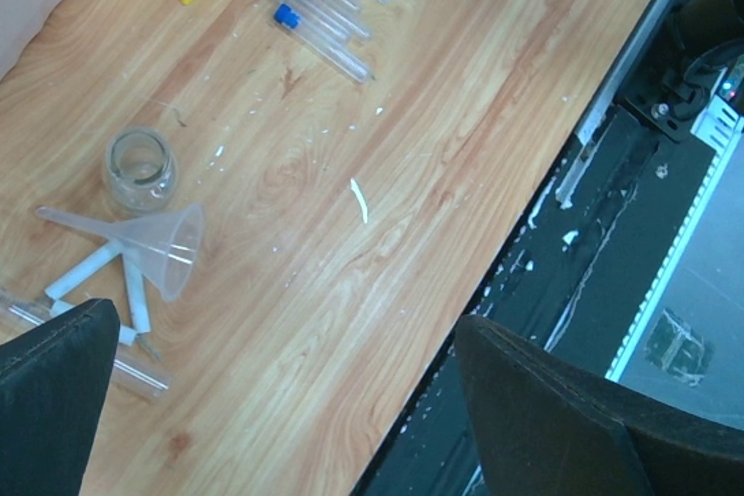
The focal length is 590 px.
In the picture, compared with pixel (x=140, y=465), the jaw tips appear higher.
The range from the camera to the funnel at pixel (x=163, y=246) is 38 cm.
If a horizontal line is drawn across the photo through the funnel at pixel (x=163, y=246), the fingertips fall below it.
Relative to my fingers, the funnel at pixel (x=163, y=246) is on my left.
